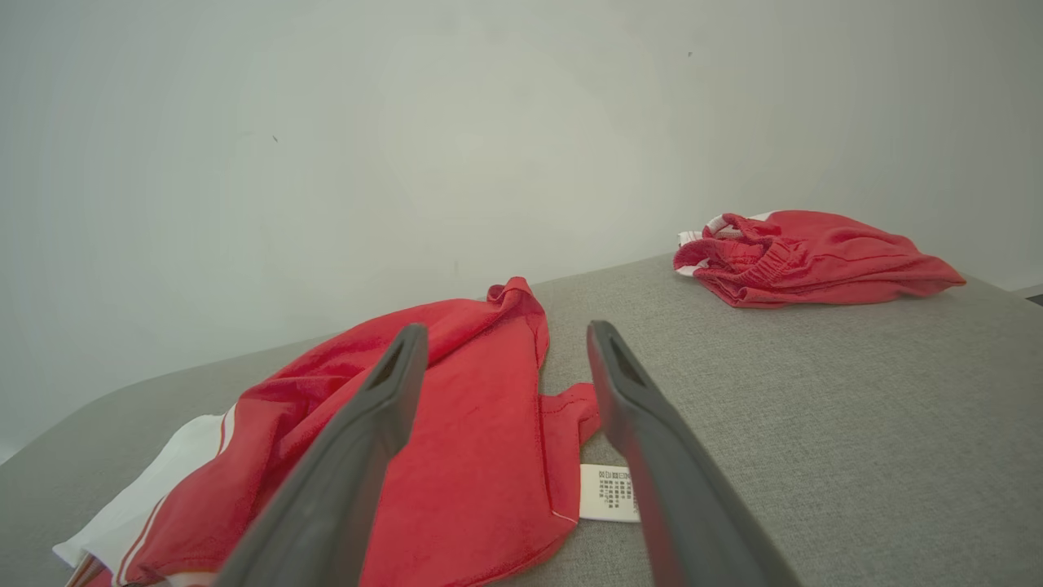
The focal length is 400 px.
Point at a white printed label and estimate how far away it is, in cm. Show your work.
Position in the image: (606, 490)
Endpoints: (609, 520), (610, 466)
Apparent size = sqrt((610 - 609)^2 + (520 - 466)^2) = 54 px
Physical size: about 2.9 cm
Depth = focal length * physical size / apparent size = 400 * 2.9 / 54 = 21.5 cm
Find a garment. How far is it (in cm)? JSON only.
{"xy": [479, 496], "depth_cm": 20.9}
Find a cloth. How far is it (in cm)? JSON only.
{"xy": [772, 259], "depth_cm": 29.6}
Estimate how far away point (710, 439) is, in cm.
22.2
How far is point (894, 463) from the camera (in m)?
0.19
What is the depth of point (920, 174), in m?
0.56
